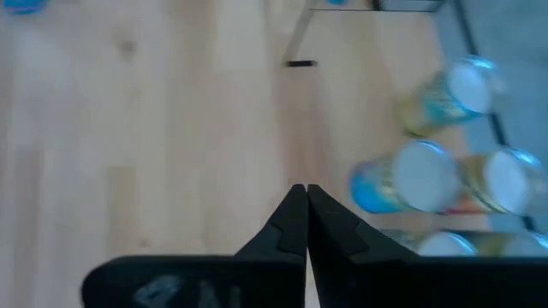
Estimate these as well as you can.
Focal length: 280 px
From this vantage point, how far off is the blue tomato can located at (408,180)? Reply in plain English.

The depth of the blue tomato can located at (408,180) is 0.254m.

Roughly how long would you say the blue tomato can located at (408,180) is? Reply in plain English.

The span of the blue tomato can located at (408,180) along its longest direction is 0.111m.

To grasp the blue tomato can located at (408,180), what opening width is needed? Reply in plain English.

The breadth of the blue tomato can located at (408,180) is about 0.060m.

